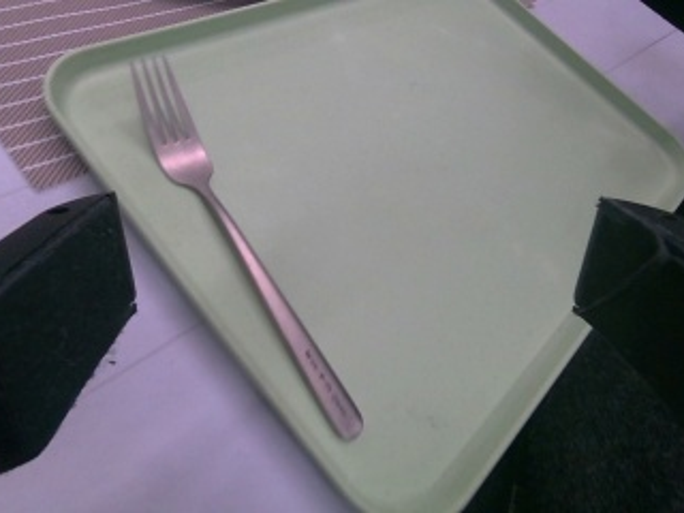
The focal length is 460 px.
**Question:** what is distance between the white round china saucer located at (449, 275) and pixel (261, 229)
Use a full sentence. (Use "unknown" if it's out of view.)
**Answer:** unknown

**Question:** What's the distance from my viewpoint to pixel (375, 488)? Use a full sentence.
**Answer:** Looking through the camera, pixel (375, 488) is about 173 mm away.

